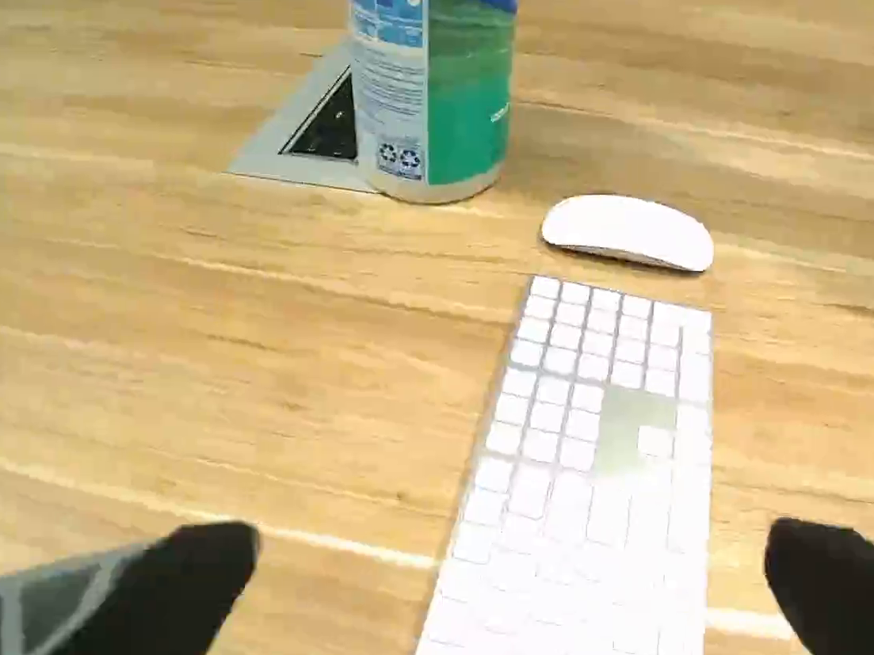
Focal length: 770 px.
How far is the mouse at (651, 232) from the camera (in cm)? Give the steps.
Real size ≈ 11.2 cm
Edge pixels: (547, 214), (713, 244)
Apparent size = √((713 - 547)² + (244 - 214)²) = 169 px
Depth = focal length · real size / apparent size = 770 · 11.2 / 169 = 51.0 cm
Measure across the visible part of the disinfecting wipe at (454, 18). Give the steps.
Real size ≈ 10.1 cm
Edge pixels: (349, 22), (515, 16)
Apparent size = √((515 - 349)² + (22 - 16)²) = 166 px
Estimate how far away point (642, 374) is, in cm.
42.1
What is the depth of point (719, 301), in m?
0.478
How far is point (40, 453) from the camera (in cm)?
36.5
